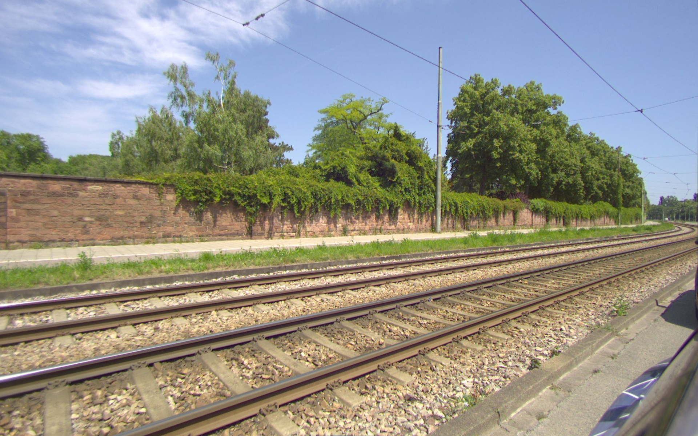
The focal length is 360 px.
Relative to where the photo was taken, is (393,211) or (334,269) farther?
(393,211)

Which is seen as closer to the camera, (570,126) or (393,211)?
(393,211)

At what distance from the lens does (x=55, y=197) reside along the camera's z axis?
10.9 metres

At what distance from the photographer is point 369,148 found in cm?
2162

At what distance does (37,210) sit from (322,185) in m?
10.4

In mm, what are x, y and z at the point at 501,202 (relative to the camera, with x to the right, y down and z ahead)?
(13083, -897, 29963)

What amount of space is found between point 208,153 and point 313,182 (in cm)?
1433

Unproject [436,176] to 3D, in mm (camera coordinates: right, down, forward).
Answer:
(6039, -2377, 23613)

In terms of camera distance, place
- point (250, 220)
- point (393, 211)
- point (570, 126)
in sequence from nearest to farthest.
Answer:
point (250, 220)
point (393, 211)
point (570, 126)

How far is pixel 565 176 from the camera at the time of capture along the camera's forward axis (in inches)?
1987

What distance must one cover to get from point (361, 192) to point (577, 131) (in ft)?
159

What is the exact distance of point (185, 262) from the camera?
27.3 ft

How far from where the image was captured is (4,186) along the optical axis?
33.2 ft

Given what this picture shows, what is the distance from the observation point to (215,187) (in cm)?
1358

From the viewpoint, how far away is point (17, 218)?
405 inches

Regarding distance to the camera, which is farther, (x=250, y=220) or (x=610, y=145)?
(x=610, y=145)

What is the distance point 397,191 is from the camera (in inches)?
811

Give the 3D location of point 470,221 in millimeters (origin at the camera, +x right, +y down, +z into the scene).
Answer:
(9314, 516, 26675)

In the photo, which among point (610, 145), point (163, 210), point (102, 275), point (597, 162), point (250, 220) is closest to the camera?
point (102, 275)

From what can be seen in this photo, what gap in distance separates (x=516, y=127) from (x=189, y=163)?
29.5 metres

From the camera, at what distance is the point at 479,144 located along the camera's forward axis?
125 ft

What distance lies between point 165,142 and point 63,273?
35.8 m

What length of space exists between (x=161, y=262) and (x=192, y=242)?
549cm
